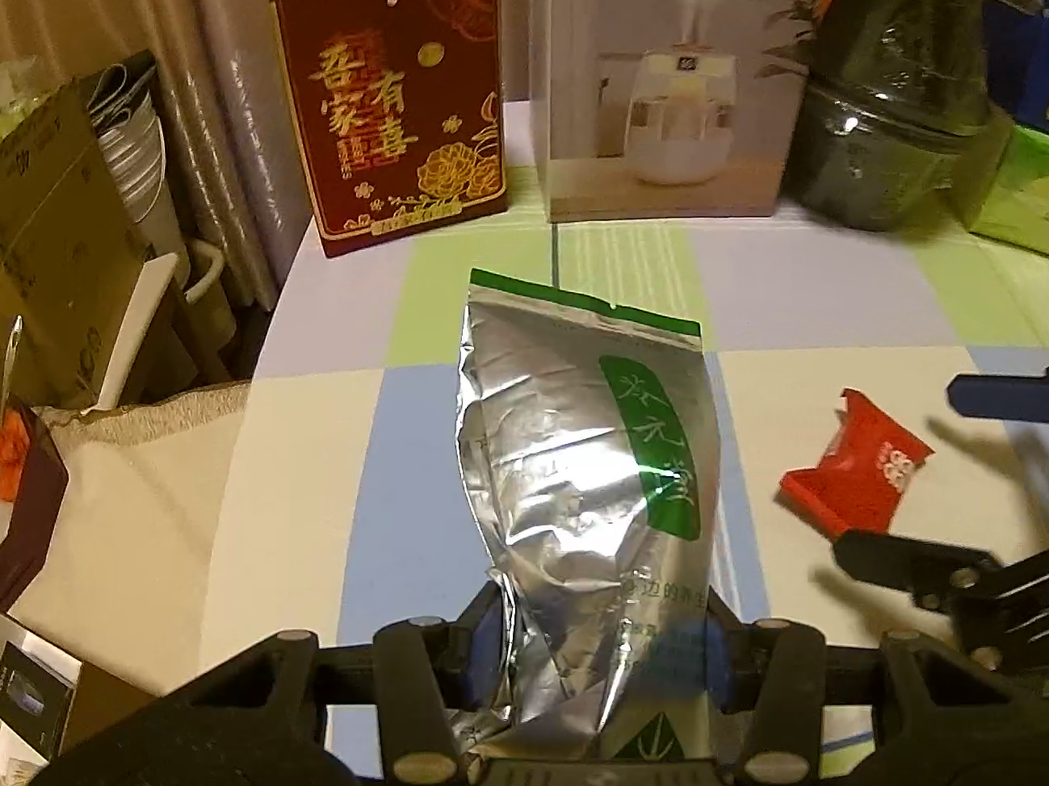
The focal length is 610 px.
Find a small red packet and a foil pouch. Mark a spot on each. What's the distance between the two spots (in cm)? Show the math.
Small red packet: at (858, 485), depth ≈ 20.3 cm
Foil pouch: at (584, 401), depth ≈ 14.7 cm
Gap in the image plane ≈ 9.9 cm
Depth gap = 20.3 - 14.7 = 5.6 cm
Straight-line distance = √(gap in the image plane² + depth gap²) = √(9.9² + 5.6²) = 11.4 cm
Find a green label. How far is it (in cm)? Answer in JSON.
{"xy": [660, 449], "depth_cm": 14.2}
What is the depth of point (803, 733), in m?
0.067
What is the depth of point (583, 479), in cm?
13.7
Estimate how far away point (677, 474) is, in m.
0.139
